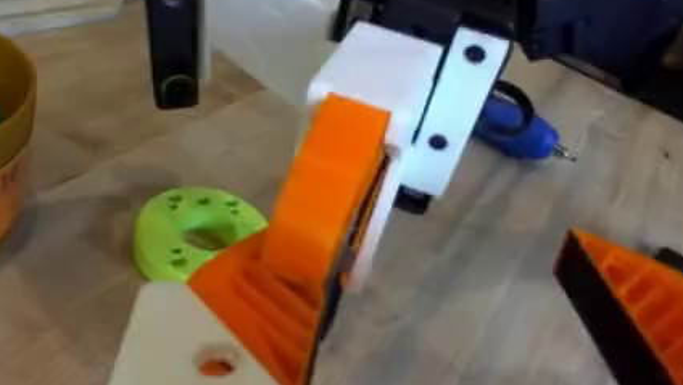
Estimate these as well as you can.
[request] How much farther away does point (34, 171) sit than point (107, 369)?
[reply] Looks like 9.7 cm.
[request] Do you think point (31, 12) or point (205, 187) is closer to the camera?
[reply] Point (205, 187), I think.
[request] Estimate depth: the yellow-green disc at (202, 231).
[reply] About 37.7 cm.
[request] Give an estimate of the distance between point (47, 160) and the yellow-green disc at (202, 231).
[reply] About 12.4 cm apart.
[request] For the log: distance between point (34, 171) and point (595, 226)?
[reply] Roughly 47.6 cm in a straight line.
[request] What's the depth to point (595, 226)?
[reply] The camera is 56.1 cm from point (595, 226).
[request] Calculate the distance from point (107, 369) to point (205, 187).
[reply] It comes to 16.9 cm.
